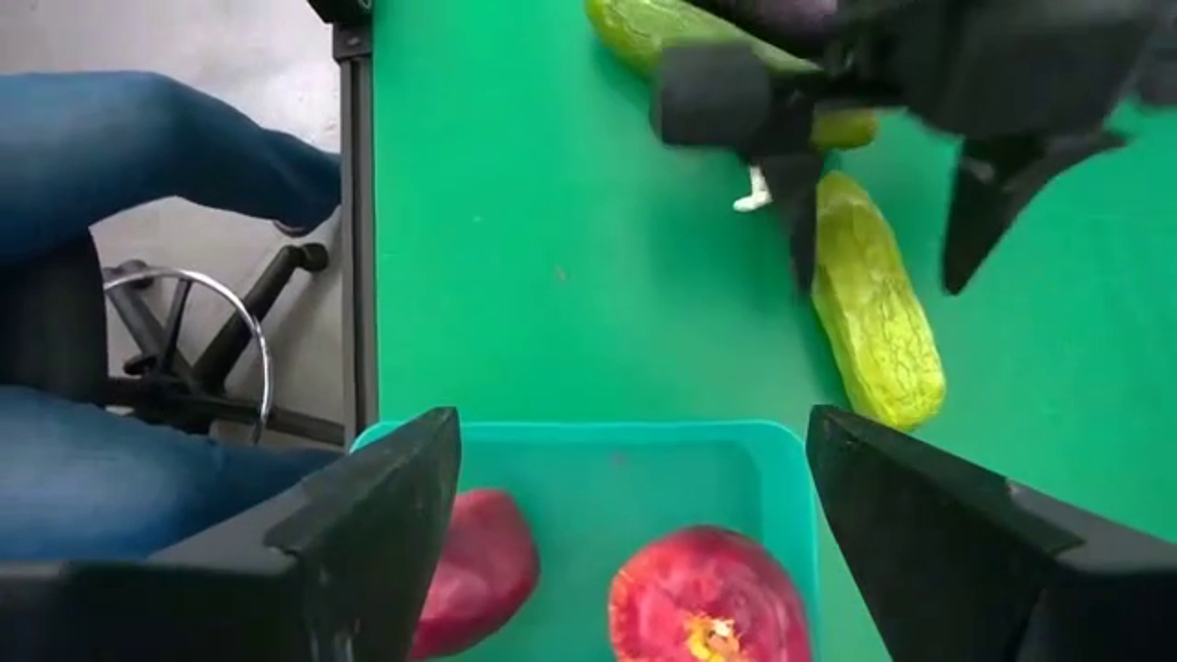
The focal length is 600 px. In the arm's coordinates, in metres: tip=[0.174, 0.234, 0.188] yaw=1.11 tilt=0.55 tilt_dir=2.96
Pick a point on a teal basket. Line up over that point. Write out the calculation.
Teal basket: at (611, 484)
Spot straight below the gripper: (673, 428)
Gap right in the picture: about -0.031 m
Gap up in the picture: about -0.027 m
Picture right, in the arm's axes = (cos(yaw), sin(yaw)) = (cos(1.11), sin(1.11)) = (0.445, 0.896)
Picture up, in the arm's axes = (-sin(yaw), cos(yaw)) = (-0.896, 0.445)
Move = gap right * picture right + gap up * picture up = -0.031 * (0.445, 0.896) + (-0.027) * (-0.896, 0.445) = (0.010, -0.040) m
Target = tip + move = (0.174, 0.234) + (0.010, -0.040) = (0.184, 0.194) m
Length of the move = sqrt(0.010^2 + (-0.040)^2) = 0.041 m
Lined up before the move (within 0.02 m)? 0.041 >= 0.02, so no
